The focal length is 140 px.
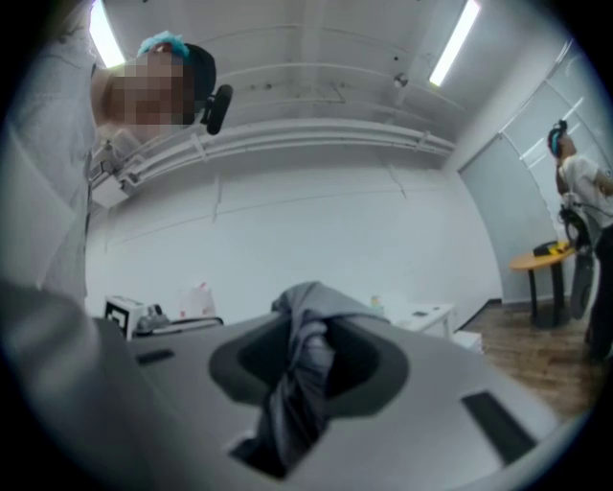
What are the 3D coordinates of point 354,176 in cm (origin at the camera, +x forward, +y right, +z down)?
(184.9, 62.4, -87.5)

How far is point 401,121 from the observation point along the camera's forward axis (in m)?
1.72

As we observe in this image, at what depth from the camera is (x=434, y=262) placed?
1499mm

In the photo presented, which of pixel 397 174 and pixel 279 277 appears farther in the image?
pixel 397 174

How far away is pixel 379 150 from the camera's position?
6.947ft

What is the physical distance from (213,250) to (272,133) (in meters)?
1.45

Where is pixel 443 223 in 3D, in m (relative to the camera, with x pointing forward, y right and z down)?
(1.702, 2.021, -0.249)

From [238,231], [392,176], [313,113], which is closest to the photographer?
[238,231]

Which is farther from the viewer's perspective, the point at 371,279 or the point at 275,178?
the point at 275,178

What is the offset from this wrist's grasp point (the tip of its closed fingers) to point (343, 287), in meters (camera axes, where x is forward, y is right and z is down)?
(1.266, 0.342, 0.410)

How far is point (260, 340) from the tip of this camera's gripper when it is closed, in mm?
42

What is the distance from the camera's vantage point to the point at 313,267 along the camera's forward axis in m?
1.42

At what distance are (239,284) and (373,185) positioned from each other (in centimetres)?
202.4

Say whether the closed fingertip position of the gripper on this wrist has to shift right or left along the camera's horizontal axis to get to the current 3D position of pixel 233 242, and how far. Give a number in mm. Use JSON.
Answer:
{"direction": "left", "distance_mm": 816}

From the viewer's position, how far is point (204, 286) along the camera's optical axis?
1.21 metres

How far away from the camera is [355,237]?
1550 mm

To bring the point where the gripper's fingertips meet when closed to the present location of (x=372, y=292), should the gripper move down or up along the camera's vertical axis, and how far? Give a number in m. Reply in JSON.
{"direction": "down", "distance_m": 0.485}

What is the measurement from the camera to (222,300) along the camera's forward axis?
1.25 meters

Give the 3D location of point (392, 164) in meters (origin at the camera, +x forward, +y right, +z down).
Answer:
(2.014, 1.350, -1.242)

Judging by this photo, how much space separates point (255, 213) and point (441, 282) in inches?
96.01

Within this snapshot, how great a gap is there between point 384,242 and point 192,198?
2.53m

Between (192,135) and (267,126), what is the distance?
31.25 inches

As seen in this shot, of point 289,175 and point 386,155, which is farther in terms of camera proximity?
point 386,155

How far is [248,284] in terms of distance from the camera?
1326 millimetres

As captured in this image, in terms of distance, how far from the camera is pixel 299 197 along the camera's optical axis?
167.4 centimetres

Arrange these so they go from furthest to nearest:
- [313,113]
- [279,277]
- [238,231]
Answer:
1. [313,113]
2. [238,231]
3. [279,277]

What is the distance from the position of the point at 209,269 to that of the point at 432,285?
2.57m
